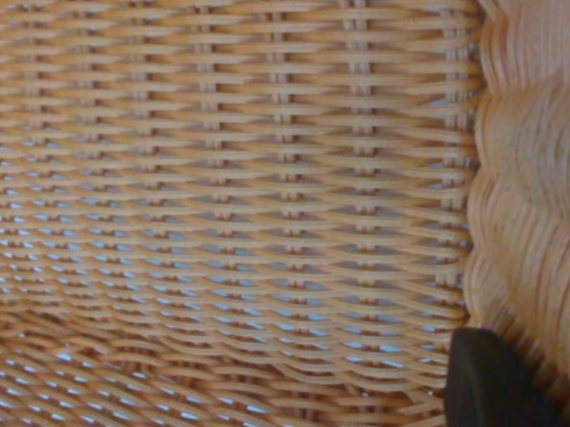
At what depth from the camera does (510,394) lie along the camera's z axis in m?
0.098

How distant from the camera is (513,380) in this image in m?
0.101

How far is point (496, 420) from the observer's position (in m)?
0.091

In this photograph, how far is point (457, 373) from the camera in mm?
116

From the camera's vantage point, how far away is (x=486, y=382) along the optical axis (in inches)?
4.00
